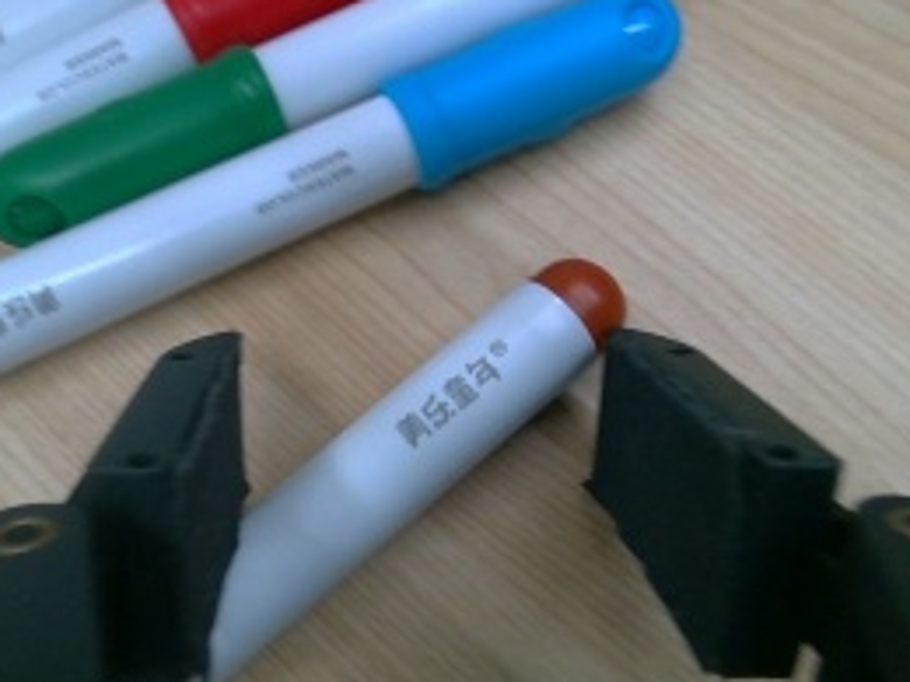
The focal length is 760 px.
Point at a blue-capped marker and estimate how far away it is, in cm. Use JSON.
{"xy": [498, 96], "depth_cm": 11.0}
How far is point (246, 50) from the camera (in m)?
0.11
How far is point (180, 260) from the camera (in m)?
0.11
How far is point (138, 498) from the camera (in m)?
0.06
